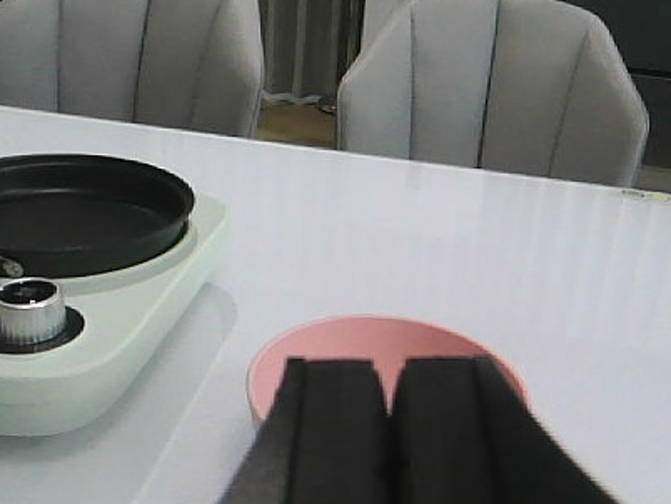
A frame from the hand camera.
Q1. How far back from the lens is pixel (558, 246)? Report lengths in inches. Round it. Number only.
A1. 28

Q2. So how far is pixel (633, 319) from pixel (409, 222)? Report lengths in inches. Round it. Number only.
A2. 9

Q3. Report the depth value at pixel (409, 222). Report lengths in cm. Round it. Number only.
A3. 74

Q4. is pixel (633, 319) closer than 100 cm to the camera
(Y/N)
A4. Y.

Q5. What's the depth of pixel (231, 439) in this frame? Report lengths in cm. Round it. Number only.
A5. 44

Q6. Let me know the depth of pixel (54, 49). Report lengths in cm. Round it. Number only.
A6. 138

